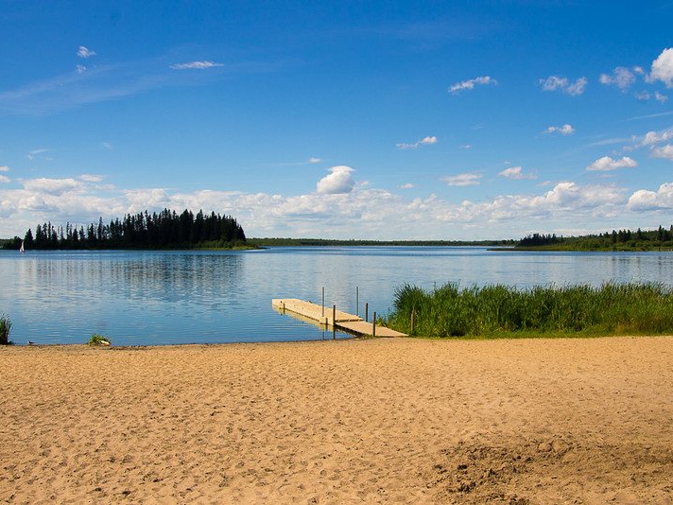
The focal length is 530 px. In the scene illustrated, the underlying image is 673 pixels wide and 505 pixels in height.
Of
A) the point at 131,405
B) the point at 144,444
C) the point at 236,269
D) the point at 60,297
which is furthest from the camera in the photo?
the point at 236,269

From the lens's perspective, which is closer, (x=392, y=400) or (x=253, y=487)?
(x=253, y=487)

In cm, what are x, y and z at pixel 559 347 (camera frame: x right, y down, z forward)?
(611, 261, 1457)

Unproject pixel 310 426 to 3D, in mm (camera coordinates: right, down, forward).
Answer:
(-377, 2543, 7795)

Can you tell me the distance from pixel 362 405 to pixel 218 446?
2.68 meters

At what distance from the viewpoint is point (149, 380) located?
1083 centimetres

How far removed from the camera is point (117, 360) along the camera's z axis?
13307 mm

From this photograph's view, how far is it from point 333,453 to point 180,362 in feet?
23.6

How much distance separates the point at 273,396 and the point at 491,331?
10.8 metres

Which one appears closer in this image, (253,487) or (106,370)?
(253,487)

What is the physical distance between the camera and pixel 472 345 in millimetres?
15228

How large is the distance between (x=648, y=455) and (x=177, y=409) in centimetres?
674

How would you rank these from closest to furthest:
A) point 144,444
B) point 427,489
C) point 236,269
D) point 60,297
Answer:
point 427,489
point 144,444
point 60,297
point 236,269

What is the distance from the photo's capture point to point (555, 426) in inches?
300

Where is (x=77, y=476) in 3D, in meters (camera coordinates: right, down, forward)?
(-2.96, 2.56, 6.18)

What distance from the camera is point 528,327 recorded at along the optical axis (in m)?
18.8

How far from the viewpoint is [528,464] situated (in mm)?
6253

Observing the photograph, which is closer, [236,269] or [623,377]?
[623,377]

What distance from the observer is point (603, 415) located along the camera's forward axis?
319 inches

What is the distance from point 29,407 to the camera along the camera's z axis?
8.86m

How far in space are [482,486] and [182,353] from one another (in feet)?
35.3

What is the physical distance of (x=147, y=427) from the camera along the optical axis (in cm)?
781

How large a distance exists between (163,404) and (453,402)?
487 cm
